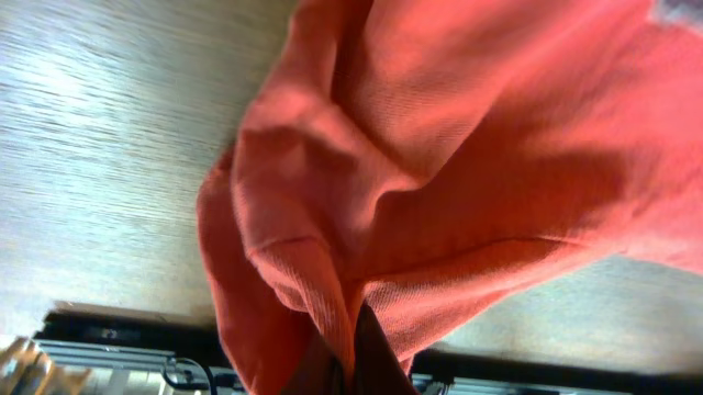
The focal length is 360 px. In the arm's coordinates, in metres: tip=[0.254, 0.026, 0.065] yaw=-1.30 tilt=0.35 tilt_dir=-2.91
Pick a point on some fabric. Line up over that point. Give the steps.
Fabric: at (441, 165)
Going straight down, the gripper lands at: (353, 165)
Error right in the image ≈ 0.036 m
Error up in the image ≈ -0.006 m
Image right, in the arm's axes = (cos(yaw), sin(yaw)) = (cos(-1.30), sin(-1.30)) = (0.267, -0.964)
Image up, in the arm's axes = (-sin(yaw), cos(yaw)) = (0.964, 0.267)
Move = error right * image right + error up * image up = 0.036 * (0.267, -0.964) + (-0.006) * (0.964, 0.267) = (0.004, -0.036) m
Target = tip + move = (0.254, 0.026) + (0.004, -0.036) = (0.258, -0.010) m
Distance to move = sqrt(0.004^2 + (-0.036)^2) = 0.036 m
Lined up to begin with (within 0.02 m)? 0.036 >= 0.02, so no
